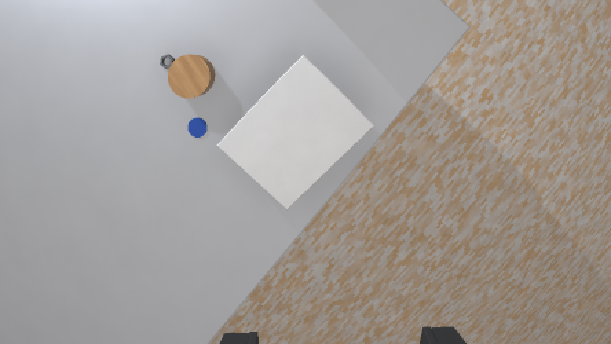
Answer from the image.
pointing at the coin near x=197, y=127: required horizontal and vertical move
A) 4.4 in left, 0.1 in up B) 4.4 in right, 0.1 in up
A)

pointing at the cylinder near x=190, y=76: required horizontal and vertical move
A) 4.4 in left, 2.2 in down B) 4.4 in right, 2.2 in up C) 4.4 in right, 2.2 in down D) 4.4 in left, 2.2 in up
D)

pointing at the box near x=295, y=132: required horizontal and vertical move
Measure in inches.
0.5 in left, 0.1 in up

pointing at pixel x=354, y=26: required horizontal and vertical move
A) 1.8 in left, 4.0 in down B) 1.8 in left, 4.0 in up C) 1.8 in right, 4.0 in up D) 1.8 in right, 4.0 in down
C)

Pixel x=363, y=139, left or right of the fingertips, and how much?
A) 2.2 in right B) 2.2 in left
A)

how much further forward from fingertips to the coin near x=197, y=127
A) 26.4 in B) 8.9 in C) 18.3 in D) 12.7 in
D)

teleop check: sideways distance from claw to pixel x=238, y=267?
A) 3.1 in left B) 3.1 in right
A)

